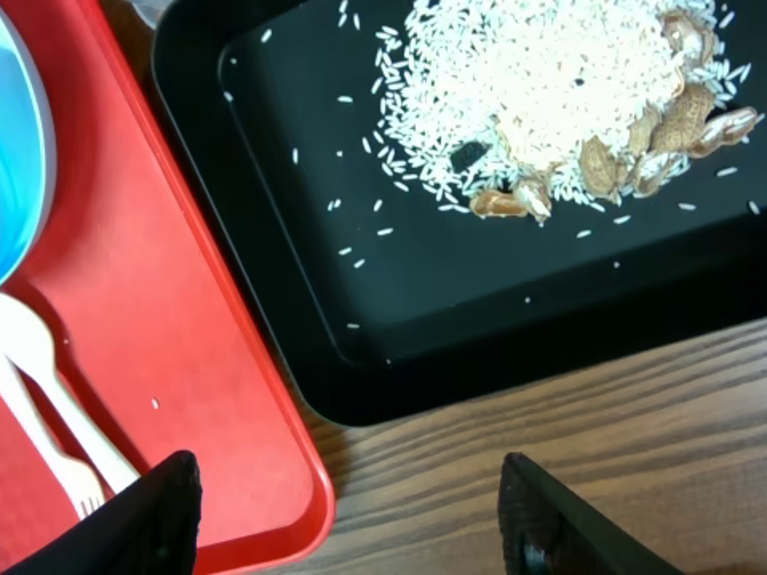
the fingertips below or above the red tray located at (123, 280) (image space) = below
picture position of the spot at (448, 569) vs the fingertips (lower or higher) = lower
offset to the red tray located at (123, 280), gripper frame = left 12 cm, down 4 cm, forward 17 cm
